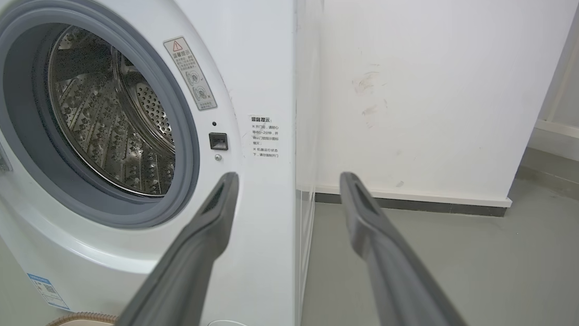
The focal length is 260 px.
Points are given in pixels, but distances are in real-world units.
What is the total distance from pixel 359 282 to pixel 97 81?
86.4 cm

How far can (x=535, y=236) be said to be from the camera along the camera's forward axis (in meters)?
0.820

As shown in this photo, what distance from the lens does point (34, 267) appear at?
50.8 centimetres

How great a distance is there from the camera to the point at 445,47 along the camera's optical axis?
29.27 inches

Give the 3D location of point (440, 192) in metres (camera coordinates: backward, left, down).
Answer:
(-0.931, -0.547, 0.107)

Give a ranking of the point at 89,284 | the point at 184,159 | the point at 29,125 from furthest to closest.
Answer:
the point at 89,284 → the point at 29,125 → the point at 184,159

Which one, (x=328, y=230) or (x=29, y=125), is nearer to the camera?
(x=29, y=125)

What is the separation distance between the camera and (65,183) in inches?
16.95

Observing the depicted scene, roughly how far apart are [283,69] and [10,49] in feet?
1.235

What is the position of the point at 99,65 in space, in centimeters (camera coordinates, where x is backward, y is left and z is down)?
(-62.8, 47.6, -24.6)

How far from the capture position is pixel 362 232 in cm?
8.7

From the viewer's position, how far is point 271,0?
0.745ft

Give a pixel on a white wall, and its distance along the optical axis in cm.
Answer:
[448, 84], 78.2 cm

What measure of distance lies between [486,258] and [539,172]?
688 millimetres

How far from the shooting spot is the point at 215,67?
0.895 ft

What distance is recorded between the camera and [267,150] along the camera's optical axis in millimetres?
291

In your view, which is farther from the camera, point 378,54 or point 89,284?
point 378,54

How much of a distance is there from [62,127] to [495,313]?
1.020m
